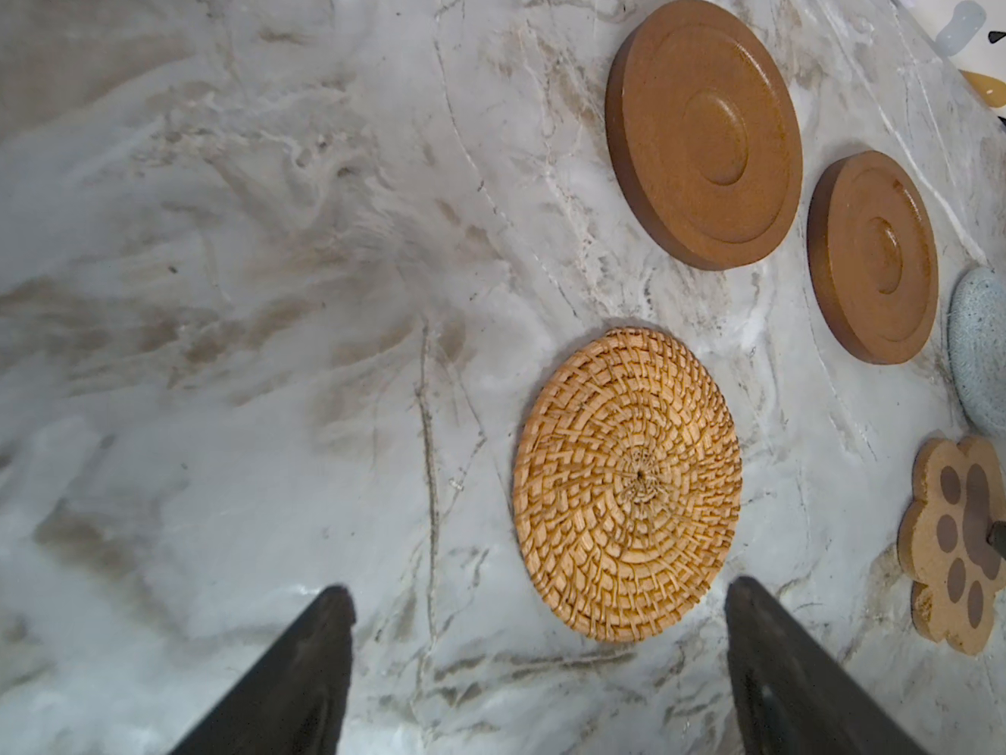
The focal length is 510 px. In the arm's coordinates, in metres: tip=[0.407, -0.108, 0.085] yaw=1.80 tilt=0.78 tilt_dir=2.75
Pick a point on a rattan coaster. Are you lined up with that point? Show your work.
Rattan coaster: at (631, 484)
Going straight down, the gripper lands at: (422, 525)
Offset right in the picture ~ 0.077 m
Offset up in the picture ~ 0.006 m
Picture right, in the arm's axes = (cos(yaw), sin(yaw)) = (cos(1.80), sin(1.80)) = (-0.227, 0.974)
Picture up, in the arm's axes = (-sin(yaw), cos(yaw)) = (-0.974, -0.227)
Move = offset right * picture right + offset up * picture up = 0.077 * (-0.227, 0.974) + 0.006 * (-0.974, -0.227) = (-0.023, 0.074) m
Goal = tip + move = (0.407, -0.108) + (-0.023, 0.074) = (0.384, -0.034) m
Distance to move = sqrt((-0.023)**2 + 0.074**2) = 0.077 m
Lined up (within 0.02 m)? 0.077 >= 0.02, so no
